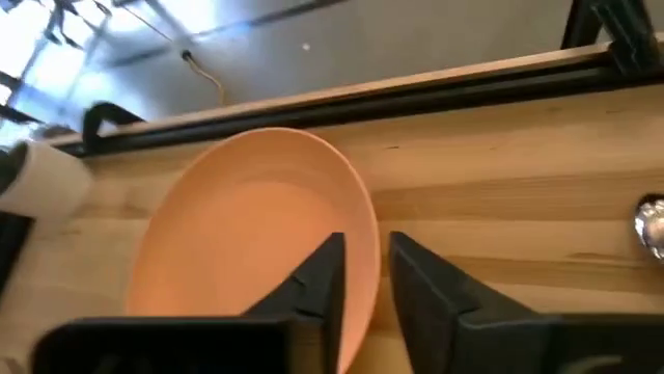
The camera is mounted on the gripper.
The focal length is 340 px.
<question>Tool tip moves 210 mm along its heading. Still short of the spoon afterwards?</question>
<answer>no</answer>
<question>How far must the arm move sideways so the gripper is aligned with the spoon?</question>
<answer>right 183 mm</answer>
